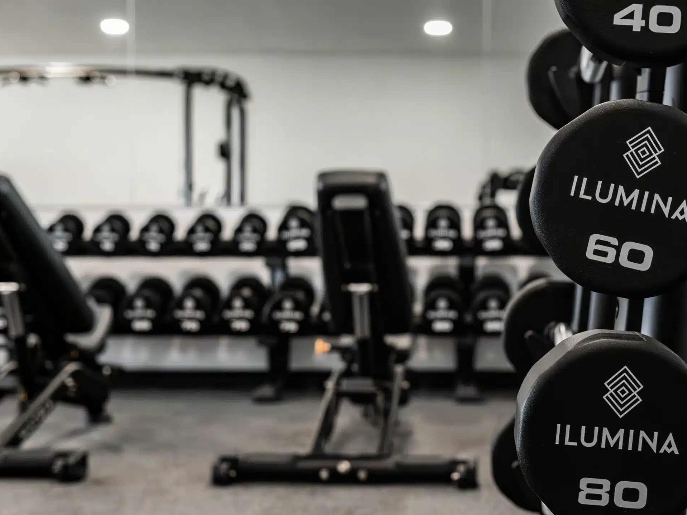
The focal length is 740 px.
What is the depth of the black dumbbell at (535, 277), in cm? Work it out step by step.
Opposite edges: (518, 288), (549, 274)
True size ≈ 15.1 cm
Size in pixels = √((549 − 518)² + (288 − 274)²) = 34 px
Distance = focal length × true size / size in pixels = 740 × 15.1 / 34 = 328.6 cm
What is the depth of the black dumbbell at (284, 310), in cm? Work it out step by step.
Opposite edges: (289, 277), (289, 336)
True size ≈ 29.1 cm
Size in pixels = 336 − 277 = 59 px
Distance = focal length × true size / size in pixels = 740 × 29.1 / 59 = 365.0 cm
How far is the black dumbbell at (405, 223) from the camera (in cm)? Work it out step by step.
Opposite edges: (401, 204), (409, 248)
True size ≈ 23.9 cm
Size in pixels = √((409 − 401)² + (248 − 204)²) = 45 px
Distance = focal length × true size / size in pixels = 740 × 23.9 / 45 = 393.0 cm
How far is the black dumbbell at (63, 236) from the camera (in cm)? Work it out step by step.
Opposite edges: (65, 214), (65, 254)
True size ≈ 21.1 cm
Size in pixels = 254 − 214 = 40 px
Distance = focal length × true size / size in pixels = 740 × 21.1 / 40 = 390.4 cm
